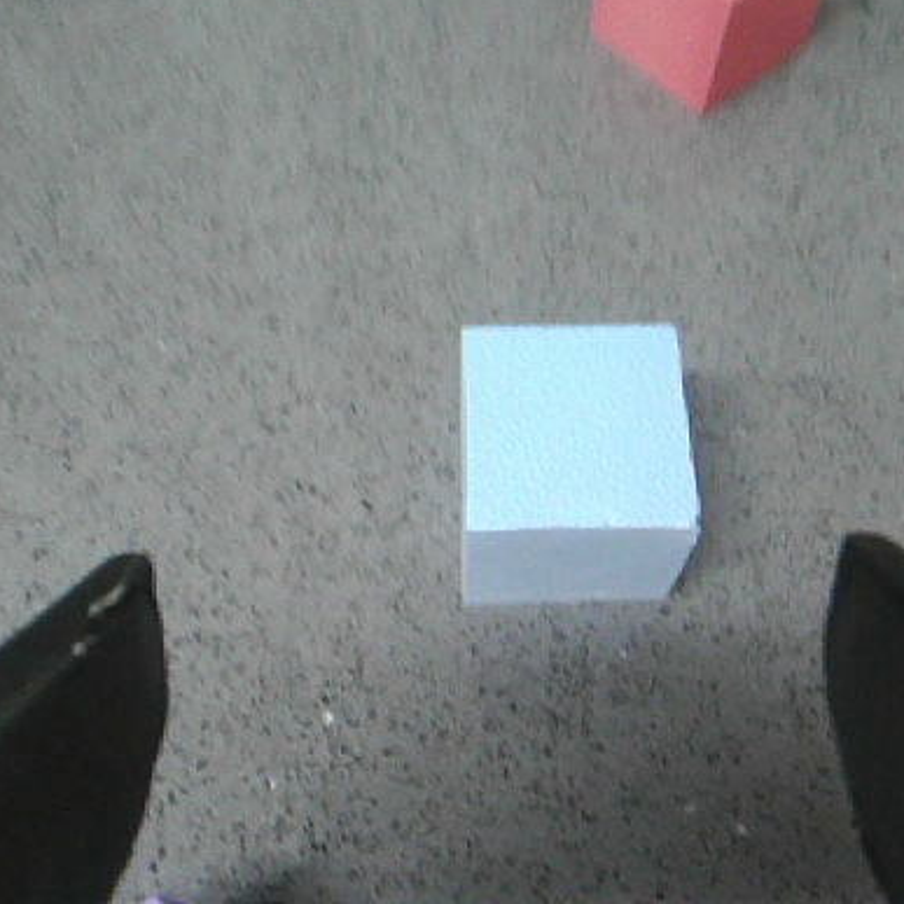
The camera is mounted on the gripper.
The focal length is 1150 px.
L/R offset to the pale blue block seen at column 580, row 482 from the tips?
18 mm right
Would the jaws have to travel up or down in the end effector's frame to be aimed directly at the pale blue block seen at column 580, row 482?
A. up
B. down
B
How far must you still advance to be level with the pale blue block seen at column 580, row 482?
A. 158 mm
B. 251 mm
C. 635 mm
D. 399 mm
A
